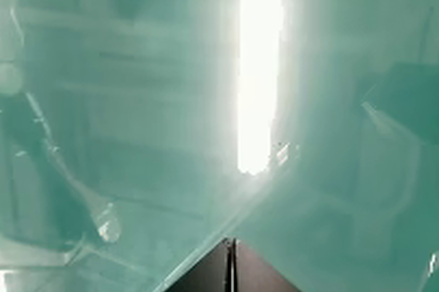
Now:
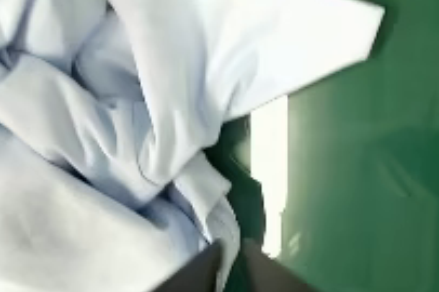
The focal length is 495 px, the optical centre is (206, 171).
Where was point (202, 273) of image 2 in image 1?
on the gripper
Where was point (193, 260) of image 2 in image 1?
on the gripper
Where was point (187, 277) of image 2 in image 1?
on the gripper
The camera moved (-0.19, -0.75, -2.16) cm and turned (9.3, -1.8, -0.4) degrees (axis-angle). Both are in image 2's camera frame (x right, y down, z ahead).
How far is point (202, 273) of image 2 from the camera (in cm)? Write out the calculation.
Match in image 1: it moves with the camera, so can't triangulate
Estimated depth: about 16.1 cm
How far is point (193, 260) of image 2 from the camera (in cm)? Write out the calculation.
Match in image 1: it moves with the camera, so can't triangulate
Estimated depth: about 17.3 cm
